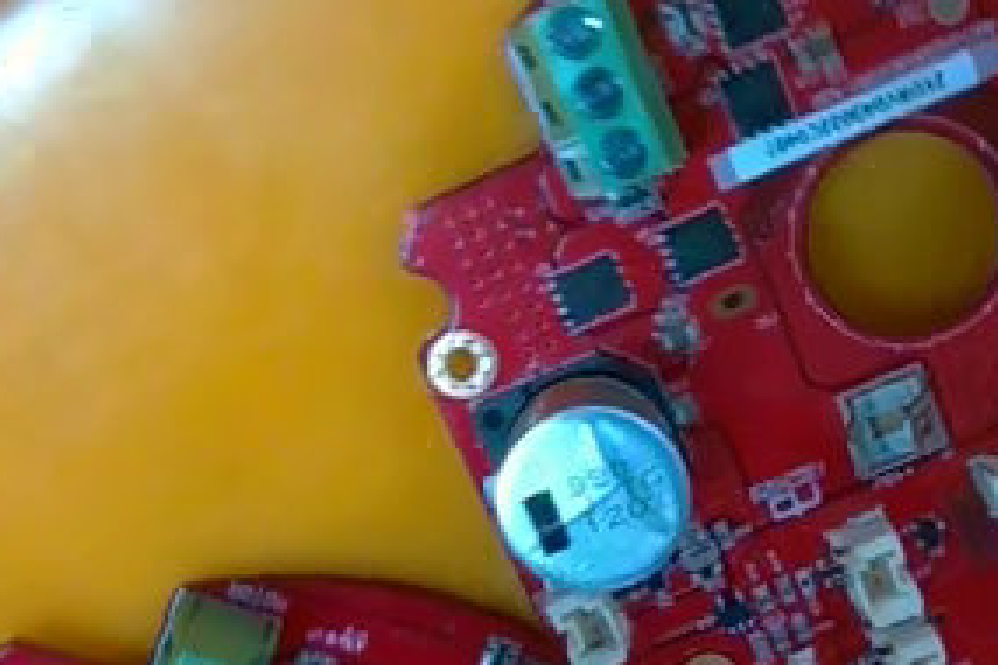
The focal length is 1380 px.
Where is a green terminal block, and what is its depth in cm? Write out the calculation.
Position in the image: (590, 78)
Edges: (557, 6), (640, 191)
Apparent span = sqrt((640 - 557)**2 + (191 - 6)**2) = 203 px
True span ~ 1.6 cm
Distance = focal length * true span / apparent span = 1380 * 1.6 / 203 = 10.9 cm
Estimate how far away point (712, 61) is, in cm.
12.2
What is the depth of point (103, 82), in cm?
12.2
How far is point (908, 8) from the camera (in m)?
0.122
